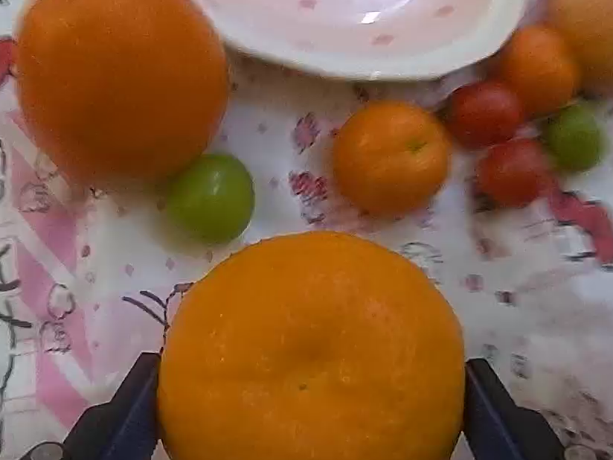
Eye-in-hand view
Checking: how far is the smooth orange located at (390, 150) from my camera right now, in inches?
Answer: 6.6 in
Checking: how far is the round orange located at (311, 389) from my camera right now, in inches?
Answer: 3.8 in
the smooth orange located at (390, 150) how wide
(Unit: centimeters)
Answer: 4.6 cm
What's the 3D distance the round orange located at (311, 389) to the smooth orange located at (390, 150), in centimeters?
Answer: 10.1 cm
